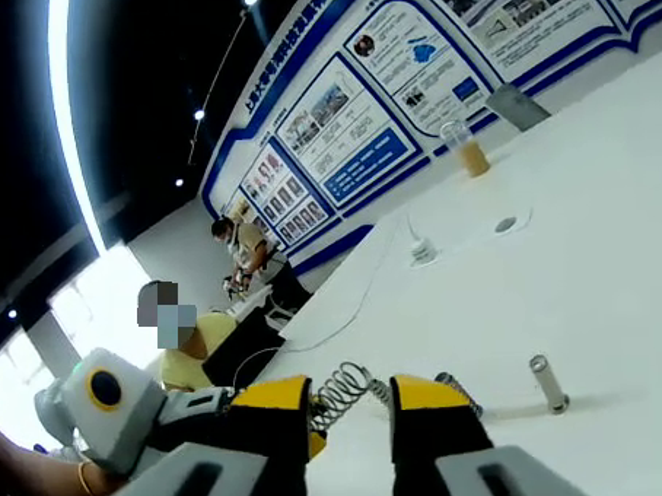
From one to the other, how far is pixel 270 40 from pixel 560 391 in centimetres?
306.1

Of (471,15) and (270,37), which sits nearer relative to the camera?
(471,15)

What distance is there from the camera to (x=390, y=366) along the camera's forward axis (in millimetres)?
367

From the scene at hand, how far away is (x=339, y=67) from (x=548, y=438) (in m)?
2.602

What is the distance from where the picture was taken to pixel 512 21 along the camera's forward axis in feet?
4.150

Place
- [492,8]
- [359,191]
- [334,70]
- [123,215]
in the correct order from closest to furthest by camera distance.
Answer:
[492,8], [334,70], [359,191], [123,215]

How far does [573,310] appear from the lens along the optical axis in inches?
8.22

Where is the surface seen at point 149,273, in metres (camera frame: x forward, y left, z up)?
(4.163, 2.824, -0.421)

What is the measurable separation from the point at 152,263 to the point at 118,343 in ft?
4.521

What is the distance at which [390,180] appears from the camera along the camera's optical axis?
102.77 inches

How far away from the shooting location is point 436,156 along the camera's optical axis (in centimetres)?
222.5

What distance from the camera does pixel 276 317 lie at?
98.72 inches

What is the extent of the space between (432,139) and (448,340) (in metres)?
2.150

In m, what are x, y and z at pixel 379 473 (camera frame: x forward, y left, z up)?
(0.220, -0.040, -0.205)

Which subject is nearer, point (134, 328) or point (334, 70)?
point (334, 70)

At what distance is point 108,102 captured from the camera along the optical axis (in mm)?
2148

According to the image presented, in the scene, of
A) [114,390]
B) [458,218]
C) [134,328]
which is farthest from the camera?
[134,328]

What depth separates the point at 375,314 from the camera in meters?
0.537

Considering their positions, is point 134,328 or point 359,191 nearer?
point 359,191

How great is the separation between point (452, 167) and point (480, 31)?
3.537 ft

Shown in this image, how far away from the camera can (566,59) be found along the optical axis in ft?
3.956

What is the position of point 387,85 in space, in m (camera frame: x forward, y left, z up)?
(2.069, -0.412, 1.234)

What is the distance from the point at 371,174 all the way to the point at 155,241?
3651 millimetres
